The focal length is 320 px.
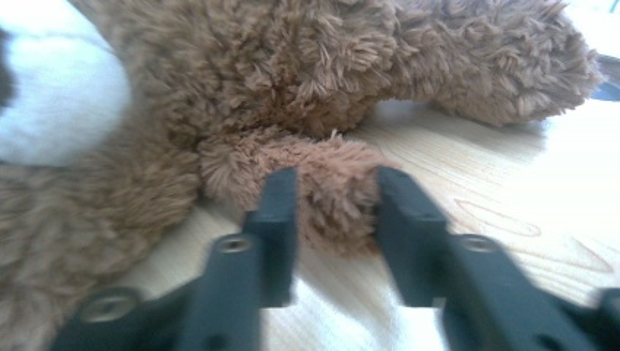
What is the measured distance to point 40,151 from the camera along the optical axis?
0.106 metres

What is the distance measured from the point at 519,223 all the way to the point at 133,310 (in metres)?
0.155

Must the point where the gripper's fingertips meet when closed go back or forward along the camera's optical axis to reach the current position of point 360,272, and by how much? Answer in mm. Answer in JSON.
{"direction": "forward", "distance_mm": 26}

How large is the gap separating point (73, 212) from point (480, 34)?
19.1 cm

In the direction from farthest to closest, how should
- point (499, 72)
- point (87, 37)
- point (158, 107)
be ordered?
point (499, 72), point (158, 107), point (87, 37)

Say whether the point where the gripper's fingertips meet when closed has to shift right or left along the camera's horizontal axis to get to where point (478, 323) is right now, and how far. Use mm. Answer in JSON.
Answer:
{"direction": "right", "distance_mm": 21}

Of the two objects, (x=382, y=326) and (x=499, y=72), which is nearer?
(x=382, y=326)

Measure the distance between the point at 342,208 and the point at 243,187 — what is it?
58 mm

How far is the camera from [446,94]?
0.174 m

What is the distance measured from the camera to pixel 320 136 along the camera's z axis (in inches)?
6.95

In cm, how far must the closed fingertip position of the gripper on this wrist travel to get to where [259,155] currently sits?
4.4

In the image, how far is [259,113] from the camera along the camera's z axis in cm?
15.4

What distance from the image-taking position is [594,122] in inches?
6.91

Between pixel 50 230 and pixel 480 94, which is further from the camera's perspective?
pixel 480 94

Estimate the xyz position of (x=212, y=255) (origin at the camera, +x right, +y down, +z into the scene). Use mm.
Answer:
(-19, 16, 64)

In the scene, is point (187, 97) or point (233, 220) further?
point (233, 220)

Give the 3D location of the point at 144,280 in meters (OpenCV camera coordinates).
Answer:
(-0.074, 0.047, 0.141)

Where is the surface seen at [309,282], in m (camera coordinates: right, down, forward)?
(0.000, 0.047, 0.139)

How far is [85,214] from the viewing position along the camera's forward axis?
0.121 meters

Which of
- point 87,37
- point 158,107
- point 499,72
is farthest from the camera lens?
point 499,72

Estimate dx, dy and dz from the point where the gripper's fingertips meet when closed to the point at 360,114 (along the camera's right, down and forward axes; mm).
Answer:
(20, -40, 65)

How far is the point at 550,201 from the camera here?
14.9 cm

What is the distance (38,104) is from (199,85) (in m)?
0.057

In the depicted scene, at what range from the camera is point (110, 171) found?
0.125 metres

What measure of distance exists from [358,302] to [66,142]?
125mm

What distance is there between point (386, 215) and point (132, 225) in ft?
0.363

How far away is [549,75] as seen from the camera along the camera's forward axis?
155 mm
